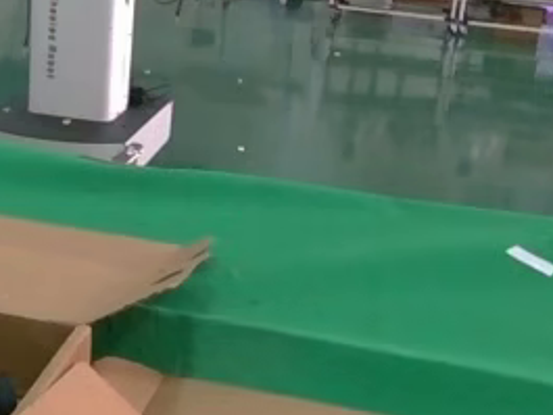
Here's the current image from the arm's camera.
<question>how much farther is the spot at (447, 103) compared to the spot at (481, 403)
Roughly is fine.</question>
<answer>Close to 378 centimetres.</answer>
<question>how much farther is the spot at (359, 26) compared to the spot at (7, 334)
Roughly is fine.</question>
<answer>Close to 531 centimetres.</answer>
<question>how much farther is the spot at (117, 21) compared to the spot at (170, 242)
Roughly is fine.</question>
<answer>Close to 183 centimetres.</answer>
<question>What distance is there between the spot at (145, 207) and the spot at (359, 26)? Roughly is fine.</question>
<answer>Around 524 centimetres.</answer>
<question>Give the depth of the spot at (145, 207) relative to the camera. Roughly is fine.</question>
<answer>Estimated at 74 centimetres.</answer>
